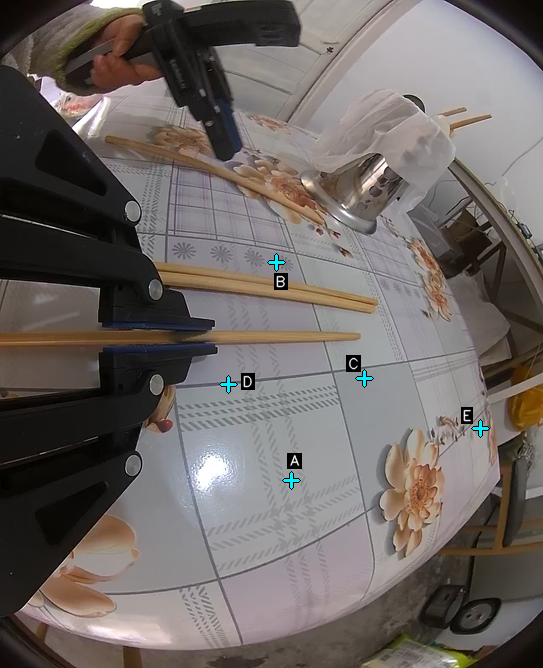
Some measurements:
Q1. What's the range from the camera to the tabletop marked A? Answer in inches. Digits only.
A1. 4.7

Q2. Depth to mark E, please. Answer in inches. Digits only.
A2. 9.8

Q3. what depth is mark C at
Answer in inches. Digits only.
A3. 6.8

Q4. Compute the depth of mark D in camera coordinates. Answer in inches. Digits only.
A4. 5.0

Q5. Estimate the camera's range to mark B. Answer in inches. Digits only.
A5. 7.0

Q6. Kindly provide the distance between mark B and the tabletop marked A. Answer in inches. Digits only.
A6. 5.6

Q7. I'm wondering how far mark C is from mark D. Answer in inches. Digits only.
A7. 3.9

